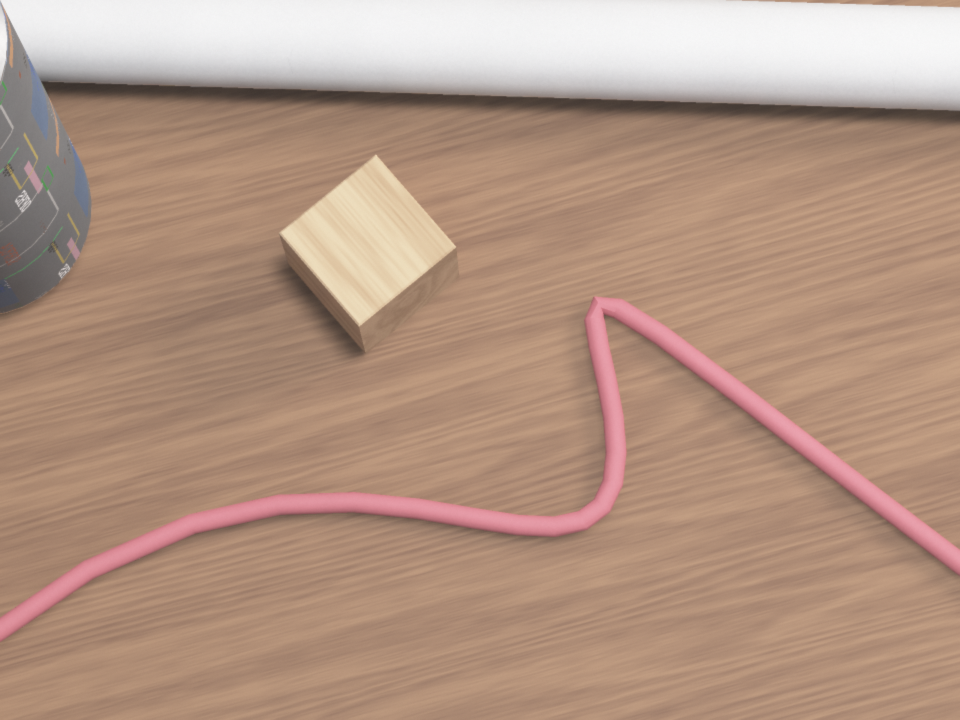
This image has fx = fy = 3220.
Along the camera's viewing axis, point (x=518, y=581) is seventy-six centimetres out.
A straight line from the block seen at (x=370, y=254) to point (x=101, y=605) would be eleven centimetres long.
The estimated distance from point (x=458, y=625) to point (x=518, y=581) is two centimetres.
